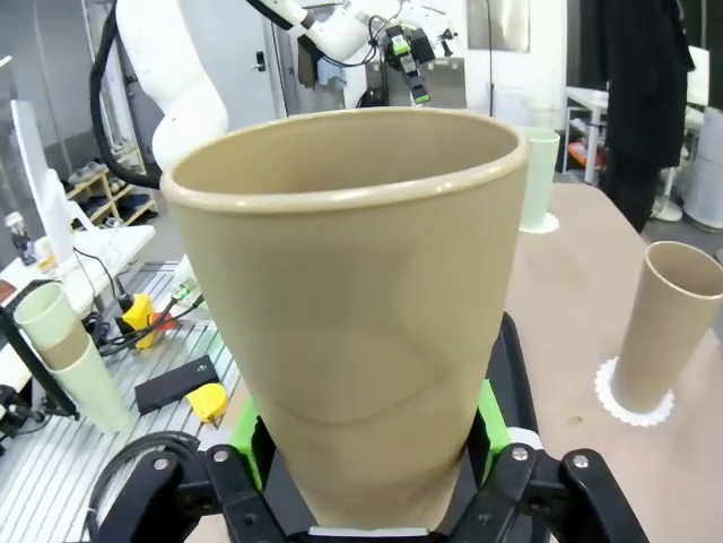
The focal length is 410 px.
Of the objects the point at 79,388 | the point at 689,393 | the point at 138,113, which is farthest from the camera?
the point at 138,113

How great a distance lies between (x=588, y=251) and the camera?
57.7 centimetres

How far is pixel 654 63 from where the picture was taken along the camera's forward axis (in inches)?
53.93

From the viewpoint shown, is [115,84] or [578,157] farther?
[115,84]

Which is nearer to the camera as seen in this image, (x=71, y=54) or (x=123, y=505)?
(x=123, y=505)

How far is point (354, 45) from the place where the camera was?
2.375ft

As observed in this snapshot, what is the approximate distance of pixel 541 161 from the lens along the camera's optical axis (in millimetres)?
566

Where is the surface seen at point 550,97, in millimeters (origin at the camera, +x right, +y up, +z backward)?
(1779, 1766, -3375)

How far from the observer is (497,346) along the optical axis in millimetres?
439

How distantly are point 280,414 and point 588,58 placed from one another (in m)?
4.212

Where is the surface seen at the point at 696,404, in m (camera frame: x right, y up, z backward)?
(0.356, -0.130, -0.323)

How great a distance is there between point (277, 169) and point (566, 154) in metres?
3.251

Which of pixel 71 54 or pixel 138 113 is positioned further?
pixel 138 113

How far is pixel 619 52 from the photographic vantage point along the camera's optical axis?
1509 mm

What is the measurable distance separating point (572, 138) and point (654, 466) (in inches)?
127.32

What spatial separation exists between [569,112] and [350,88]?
1924 millimetres

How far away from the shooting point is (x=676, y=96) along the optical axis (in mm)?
1402

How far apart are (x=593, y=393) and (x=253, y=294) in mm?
408

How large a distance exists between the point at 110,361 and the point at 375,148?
0.781 meters

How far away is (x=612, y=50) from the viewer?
5.097 ft

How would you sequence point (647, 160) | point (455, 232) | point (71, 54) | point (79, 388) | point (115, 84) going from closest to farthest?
1. point (455, 232)
2. point (79, 388)
3. point (647, 160)
4. point (71, 54)
5. point (115, 84)

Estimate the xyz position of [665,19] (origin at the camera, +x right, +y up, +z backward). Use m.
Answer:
(1.389, 1.211, -1.223)

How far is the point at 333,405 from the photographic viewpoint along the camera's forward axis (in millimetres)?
83
